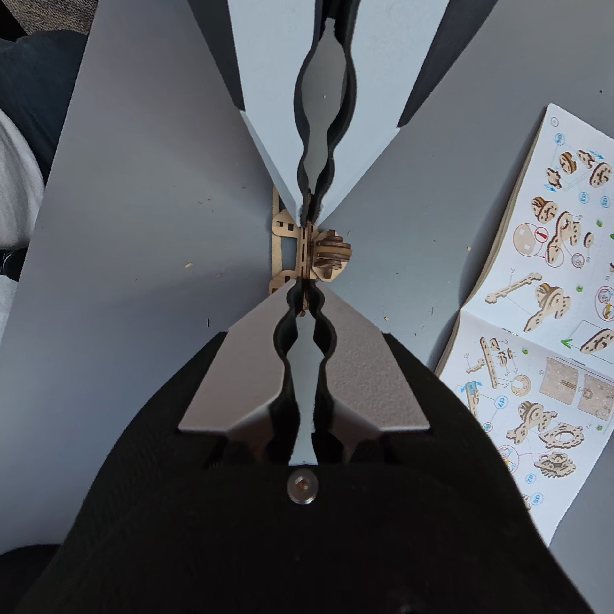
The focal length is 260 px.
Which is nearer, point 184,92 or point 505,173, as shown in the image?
point 184,92

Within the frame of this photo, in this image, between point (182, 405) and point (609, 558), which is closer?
point (182, 405)

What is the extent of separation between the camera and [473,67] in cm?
16.8

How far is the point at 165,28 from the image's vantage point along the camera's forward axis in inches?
5.87

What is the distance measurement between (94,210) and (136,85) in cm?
7.6

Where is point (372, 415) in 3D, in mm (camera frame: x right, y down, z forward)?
(17, 28, 67)

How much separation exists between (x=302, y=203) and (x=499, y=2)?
0.197 metres

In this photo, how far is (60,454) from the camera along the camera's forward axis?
157mm

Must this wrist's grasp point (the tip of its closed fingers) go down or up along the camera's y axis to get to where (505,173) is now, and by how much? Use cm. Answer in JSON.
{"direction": "up", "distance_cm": 7.8}

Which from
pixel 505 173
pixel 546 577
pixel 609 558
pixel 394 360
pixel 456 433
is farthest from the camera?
pixel 609 558

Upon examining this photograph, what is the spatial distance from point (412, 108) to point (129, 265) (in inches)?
6.46

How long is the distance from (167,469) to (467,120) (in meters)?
0.238

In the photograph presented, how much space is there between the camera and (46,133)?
0.818 feet

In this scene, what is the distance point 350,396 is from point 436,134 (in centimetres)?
18.4

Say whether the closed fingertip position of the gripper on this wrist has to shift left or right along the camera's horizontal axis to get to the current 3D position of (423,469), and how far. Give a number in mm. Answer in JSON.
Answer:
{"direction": "right", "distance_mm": 27}

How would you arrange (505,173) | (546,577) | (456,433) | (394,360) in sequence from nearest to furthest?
(546,577) → (456,433) → (394,360) → (505,173)

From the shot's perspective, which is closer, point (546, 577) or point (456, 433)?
point (546, 577)

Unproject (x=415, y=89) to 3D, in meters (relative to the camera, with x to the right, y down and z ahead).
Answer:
(0.037, -0.074, 0.088)

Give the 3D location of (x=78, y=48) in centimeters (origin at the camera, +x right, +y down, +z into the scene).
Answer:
(-22.1, -25.0, 24.9)

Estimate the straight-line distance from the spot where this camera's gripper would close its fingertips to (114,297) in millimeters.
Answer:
114

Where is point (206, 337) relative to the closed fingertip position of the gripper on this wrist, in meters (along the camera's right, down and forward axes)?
(-0.062, 0.033, 0.009)

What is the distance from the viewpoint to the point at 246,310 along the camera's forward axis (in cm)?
16.4

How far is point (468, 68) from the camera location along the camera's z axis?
168mm

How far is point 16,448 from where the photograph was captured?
154 mm

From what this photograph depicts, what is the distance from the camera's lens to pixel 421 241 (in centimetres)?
17.2

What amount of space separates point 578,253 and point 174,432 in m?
0.251

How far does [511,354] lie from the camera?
0.178 metres
